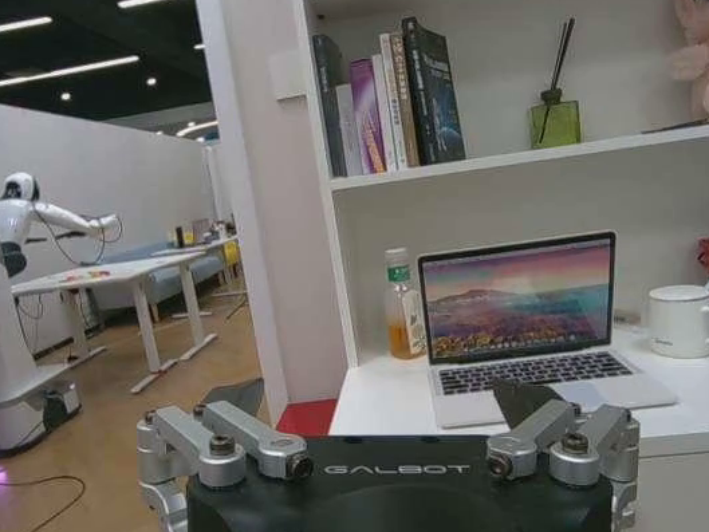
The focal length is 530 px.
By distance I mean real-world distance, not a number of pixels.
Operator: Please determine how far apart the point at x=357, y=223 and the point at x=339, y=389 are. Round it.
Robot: 38 cm
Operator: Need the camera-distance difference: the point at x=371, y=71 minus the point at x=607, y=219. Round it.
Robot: -17 cm
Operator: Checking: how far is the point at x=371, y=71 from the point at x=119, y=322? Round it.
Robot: 507 cm
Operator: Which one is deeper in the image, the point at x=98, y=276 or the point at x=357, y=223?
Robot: The point at x=98, y=276
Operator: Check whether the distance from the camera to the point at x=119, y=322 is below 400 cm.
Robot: No
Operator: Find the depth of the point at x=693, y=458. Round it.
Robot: 59 cm
